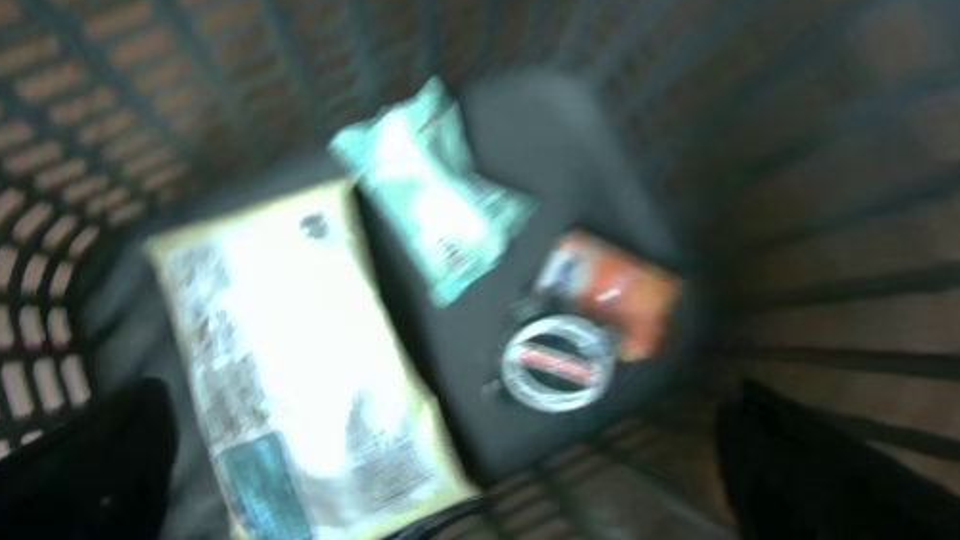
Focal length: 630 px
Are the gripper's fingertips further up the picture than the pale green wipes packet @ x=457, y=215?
no
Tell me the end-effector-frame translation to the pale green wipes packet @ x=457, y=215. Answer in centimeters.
1 right / 10 down / 26 forward
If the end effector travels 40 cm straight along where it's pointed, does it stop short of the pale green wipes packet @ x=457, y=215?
no
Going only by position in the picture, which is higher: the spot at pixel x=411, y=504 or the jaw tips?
the jaw tips
